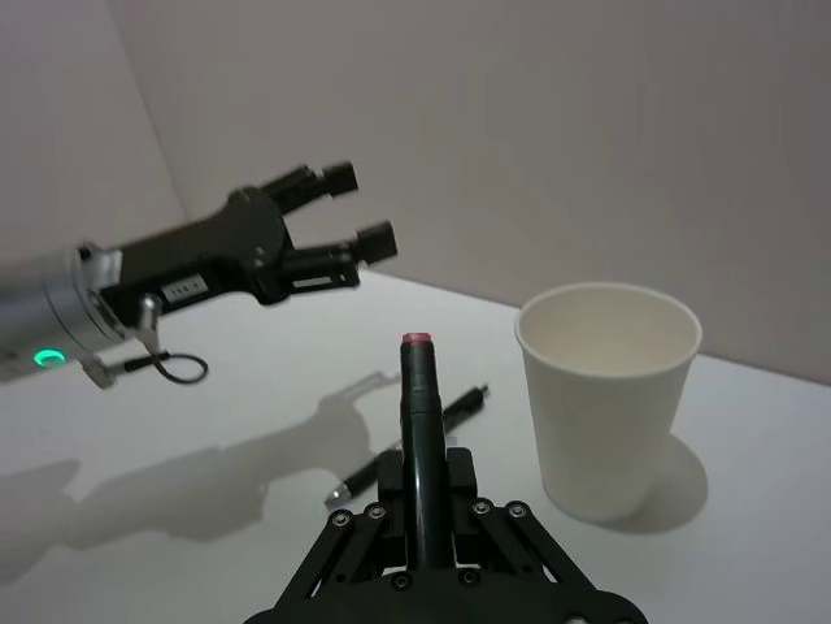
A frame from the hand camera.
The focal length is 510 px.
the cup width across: 7.2 cm.
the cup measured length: 13.1 cm.
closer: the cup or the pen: The cup.
